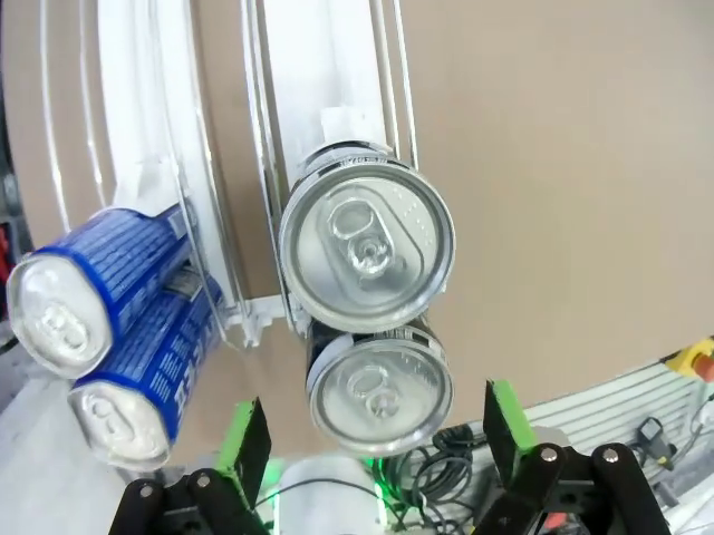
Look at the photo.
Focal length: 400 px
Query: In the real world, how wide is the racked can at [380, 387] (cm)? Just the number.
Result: 5.3
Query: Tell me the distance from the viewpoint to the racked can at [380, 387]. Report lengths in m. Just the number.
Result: 0.140
